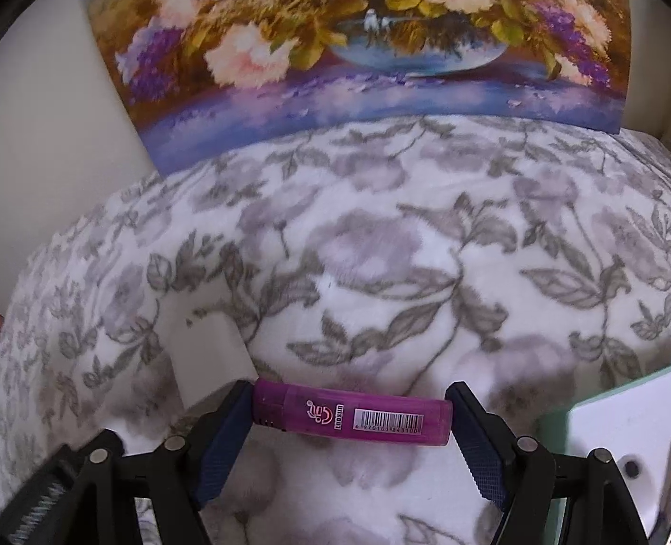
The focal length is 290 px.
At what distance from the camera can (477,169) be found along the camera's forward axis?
0.657ft

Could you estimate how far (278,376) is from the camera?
144 millimetres

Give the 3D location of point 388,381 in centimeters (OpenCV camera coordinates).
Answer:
(2.6, 5.2, 13.3)

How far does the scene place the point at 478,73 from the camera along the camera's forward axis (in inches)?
8.35

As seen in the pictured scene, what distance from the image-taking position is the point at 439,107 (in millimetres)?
246

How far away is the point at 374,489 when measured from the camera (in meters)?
0.106

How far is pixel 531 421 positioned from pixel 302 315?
137 millimetres

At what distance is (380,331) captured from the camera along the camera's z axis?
147mm

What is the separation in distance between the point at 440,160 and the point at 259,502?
25.9cm

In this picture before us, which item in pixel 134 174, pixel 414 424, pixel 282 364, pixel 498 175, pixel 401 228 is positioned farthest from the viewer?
pixel 134 174

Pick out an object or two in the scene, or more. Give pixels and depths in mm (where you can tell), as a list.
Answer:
- white rectangular block [209, 360]: 131 mm
- floral blanket [390, 265]: 165 mm
- flower painting [366, 42]
- purple lighter [352, 414]: 94 mm

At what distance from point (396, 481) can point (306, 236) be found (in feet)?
0.501

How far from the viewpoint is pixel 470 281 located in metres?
0.152

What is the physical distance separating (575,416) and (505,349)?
57 millimetres

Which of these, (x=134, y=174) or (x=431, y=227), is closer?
(x=431, y=227)

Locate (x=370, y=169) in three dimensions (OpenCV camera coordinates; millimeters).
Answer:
(27, -81, 217)

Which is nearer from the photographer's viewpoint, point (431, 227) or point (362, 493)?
point (362, 493)

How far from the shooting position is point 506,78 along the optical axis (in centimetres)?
21.0
